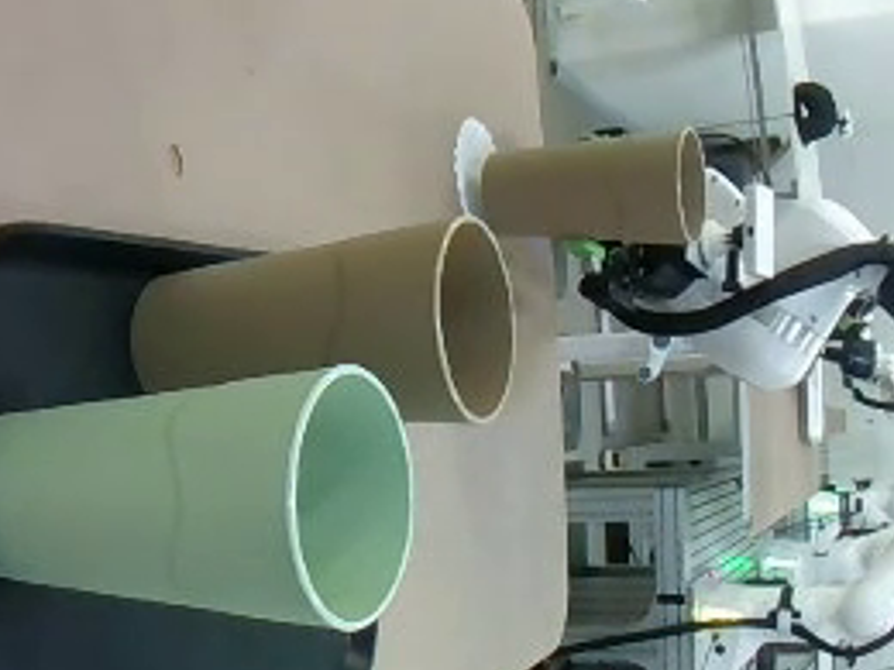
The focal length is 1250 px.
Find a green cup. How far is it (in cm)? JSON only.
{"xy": [249, 499], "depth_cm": 37.8}
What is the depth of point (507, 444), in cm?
97.6
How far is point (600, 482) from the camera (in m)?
2.733
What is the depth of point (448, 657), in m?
0.858
